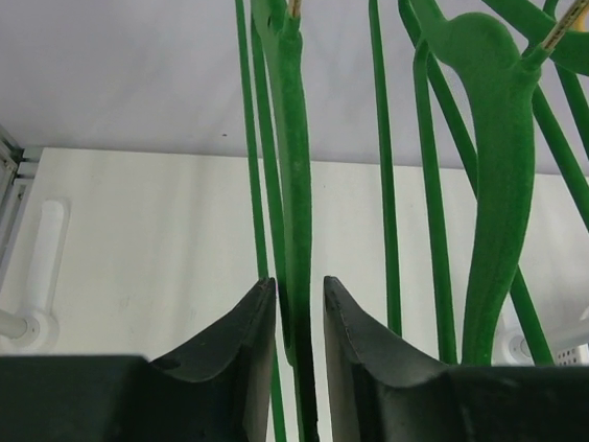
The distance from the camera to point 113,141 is 63.6 cm.
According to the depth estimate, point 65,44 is 47.8 cm from the camera.
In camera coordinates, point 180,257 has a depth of 57.6 cm.
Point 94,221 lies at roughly 59.0 cm from the camera.
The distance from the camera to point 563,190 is 68.5 cm.
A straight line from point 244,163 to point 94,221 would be 23.9 cm long.
